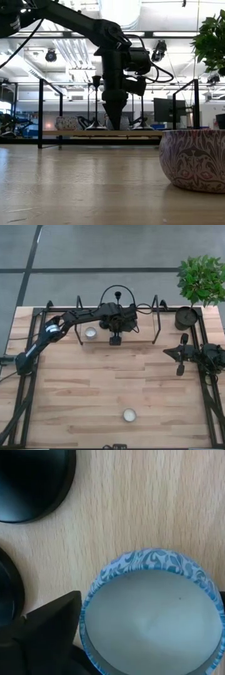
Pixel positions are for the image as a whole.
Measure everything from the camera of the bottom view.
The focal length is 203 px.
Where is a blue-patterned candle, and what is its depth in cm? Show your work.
Position in the image: (152, 609)
Edge pixels: (81, 611), (224, 611)
Apparent size = 224 − 81 = 143 px
True size ≈ 5.8 cm
Depth = focal length × true size / apparent size = 203 × 5.8 / 143 = 8.2 cm
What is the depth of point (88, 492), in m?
0.099
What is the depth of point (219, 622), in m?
0.083
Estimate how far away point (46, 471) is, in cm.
9.0
